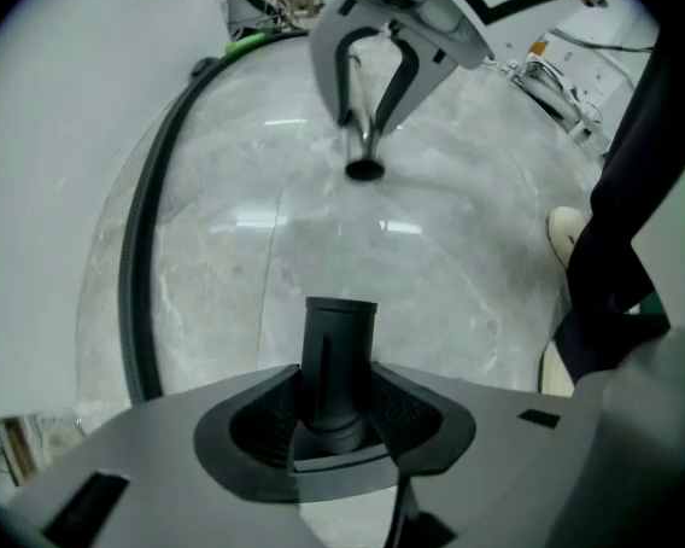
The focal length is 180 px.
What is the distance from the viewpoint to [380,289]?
0.167 metres

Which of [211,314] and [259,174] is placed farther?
[259,174]

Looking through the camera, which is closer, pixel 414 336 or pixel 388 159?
pixel 414 336

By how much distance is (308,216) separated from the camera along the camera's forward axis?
7.26 inches

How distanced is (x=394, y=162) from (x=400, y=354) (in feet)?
0.746

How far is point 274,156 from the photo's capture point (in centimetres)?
21.0

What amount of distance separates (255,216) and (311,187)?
72 millimetres

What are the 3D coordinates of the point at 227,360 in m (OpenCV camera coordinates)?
(-0.106, 0.081, 0.142)

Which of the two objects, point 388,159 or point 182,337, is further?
point 388,159

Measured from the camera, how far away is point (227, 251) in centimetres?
17.0

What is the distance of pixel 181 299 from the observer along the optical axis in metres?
0.153

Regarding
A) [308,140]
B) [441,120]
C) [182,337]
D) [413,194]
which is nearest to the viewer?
[182,337]

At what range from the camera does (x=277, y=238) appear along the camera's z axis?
176 millimetres

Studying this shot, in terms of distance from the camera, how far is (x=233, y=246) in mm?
172

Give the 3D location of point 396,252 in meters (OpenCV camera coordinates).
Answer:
(0.053, -0.021, 0.177)

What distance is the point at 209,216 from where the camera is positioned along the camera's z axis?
0.181 metres

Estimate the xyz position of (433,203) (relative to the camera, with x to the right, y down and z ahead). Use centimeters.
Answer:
(10.8, -8.3, 19.7)

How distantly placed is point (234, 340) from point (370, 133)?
22.9cm

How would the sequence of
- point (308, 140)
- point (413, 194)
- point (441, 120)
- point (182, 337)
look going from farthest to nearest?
1. point (441, 120)
2. point (308, 140)
3. point (413, 194)
4. point (182, 337)

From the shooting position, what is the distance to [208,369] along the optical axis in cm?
13.7

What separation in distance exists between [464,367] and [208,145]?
465 millimetres

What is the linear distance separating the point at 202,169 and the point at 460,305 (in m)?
0.376

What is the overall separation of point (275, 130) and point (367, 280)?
267mm
